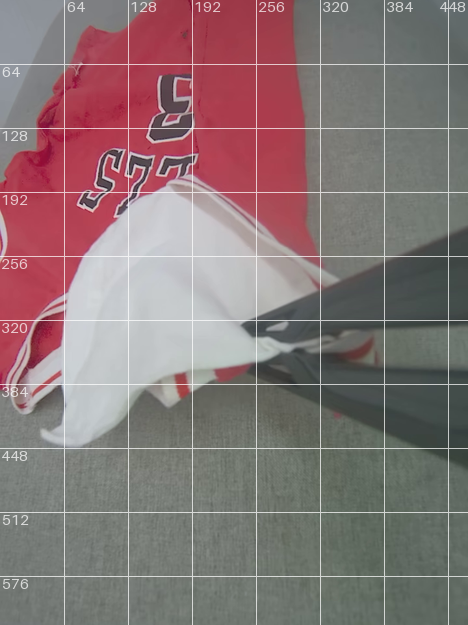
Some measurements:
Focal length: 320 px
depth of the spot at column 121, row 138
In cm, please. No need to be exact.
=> Approximately 27 centimeters.
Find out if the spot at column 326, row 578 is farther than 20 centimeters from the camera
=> No.
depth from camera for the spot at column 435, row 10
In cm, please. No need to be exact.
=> Approximately 28 centimeters.
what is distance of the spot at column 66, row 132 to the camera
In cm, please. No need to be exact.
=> Approximately 29 centimeters.
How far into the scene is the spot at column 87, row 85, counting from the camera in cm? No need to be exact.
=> Approximately 32 centimeters.
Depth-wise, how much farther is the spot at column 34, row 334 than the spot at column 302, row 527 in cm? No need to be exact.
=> Approximately 7 centimeters.
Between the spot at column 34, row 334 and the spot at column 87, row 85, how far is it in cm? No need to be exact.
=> Approximately 26 centimeters.
